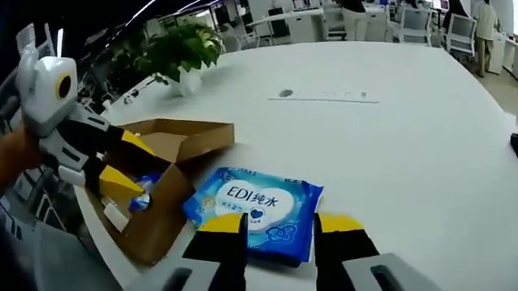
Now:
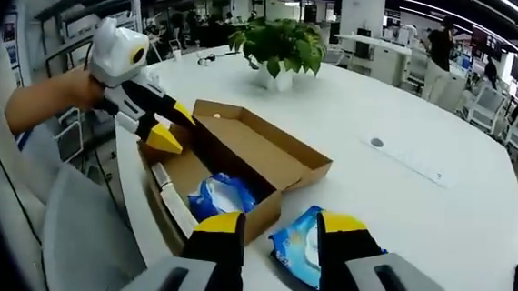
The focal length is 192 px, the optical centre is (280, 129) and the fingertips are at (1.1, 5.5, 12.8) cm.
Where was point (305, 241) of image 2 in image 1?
[215, 201]
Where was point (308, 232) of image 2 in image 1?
[217, 193]
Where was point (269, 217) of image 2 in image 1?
[181, 193]
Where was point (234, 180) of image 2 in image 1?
[152, 176]
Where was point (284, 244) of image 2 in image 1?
[198, 211]
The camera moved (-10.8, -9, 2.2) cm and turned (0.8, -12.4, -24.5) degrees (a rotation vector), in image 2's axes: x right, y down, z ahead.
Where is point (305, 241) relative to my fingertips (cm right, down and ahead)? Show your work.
Match in image 1: (215, 201)
Lens distortion: too large to triangulate
Estimated depth ≈ 23.5 cm
Right of the camera ≈ 3.6 cm
Down from the camera ≈ 15.8 cm
Offset = (right, down, depth) − fingertips = (3.6, 15.8, 23.5) − (1.1, 5.5, 12.8) = (2.5, 10.3, 10.7) cm
Between the fingers? no
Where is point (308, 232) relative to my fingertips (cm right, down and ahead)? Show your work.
Match in image 1: (217, 193)
Lens distortion: too large to triangulate
Estimated depth ≈ 24.9 cm
Right of the camera ≈ 4.2 cm
Down from the camera ≈ 15.0 cm
Offset = (right, down, depth) − fingertips = (4.2, 15.0, 24.9) − (1.1, 5.5, 12.8) = (3.1, 9.5, 12.1) cm
Between the fingers? no
